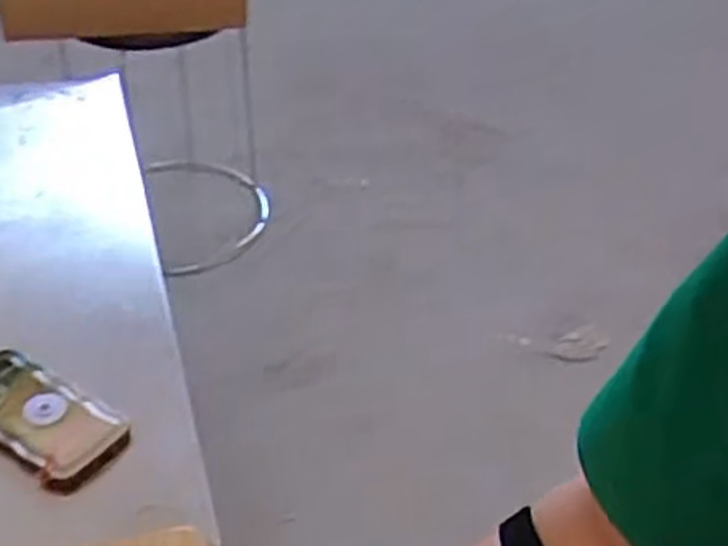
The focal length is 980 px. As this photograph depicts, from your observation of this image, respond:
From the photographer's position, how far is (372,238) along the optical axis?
6.801 ft

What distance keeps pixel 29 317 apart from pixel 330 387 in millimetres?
610

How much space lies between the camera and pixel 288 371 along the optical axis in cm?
169.2

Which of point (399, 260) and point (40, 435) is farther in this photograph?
point (399, 260)

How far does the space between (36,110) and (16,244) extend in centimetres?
27.1

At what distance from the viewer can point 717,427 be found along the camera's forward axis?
0.414 m

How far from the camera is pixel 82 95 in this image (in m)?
1.335

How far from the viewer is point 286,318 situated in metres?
1.909

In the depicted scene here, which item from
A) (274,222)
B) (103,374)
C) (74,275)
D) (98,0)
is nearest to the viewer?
(103,374)

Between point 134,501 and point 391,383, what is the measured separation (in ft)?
2.382

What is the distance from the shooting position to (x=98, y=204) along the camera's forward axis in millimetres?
1238

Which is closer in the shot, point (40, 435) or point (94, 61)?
point (40, 435)

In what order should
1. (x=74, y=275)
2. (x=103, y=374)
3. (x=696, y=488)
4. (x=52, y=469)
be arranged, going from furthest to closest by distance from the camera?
1. (x=74, y=275)
2. (x=103, y=374)
3. (x=52, y=469)
4. (x=696, y=488)

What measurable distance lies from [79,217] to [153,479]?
35.2 cm

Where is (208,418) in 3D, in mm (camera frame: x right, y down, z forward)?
(-246, 229, 1544)

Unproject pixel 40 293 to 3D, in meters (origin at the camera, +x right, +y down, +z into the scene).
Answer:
(-0.369, 0.023, 1.120)

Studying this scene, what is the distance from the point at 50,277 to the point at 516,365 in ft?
2.645

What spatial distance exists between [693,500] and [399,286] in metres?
1.657

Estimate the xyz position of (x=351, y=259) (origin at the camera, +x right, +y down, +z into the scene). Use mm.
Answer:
(-27, -28, 2035)

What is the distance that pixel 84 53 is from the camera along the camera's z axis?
1.987 metres

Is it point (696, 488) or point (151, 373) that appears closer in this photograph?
point (696, 488)

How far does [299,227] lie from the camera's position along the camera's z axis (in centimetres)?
199.2

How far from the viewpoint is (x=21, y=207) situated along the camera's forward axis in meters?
1.090
